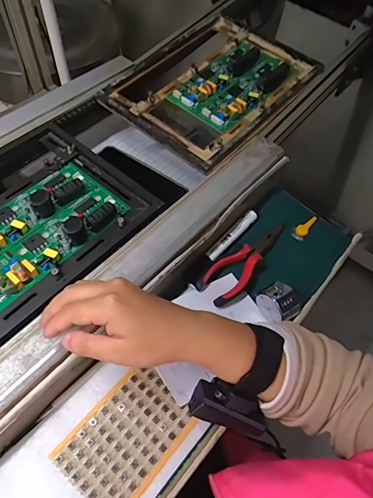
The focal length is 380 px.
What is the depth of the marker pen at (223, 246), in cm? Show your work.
Opposite edges: (254, 211), (189, 283)
Physical size across the view ≈ 12.5 cm
Apparent size = √((254 − 189)² + (283 − 211)²) = 97 px
Distance = focal length × physical size ÷ apparent size = 380 × 12.5 ÷ 97 = 49.0 cm
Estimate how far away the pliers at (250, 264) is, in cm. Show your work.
Opposite edges: (281, 233), (213, 301)
Physical size across the view ≈ 11.9 cm
Apparent size = √((281 − 213)² + (301 − 233)²) = 96 px
Distance = focal length × physical size ÷ apparent size = 380 × 11.9 ÷ 96 = 47.1 cm
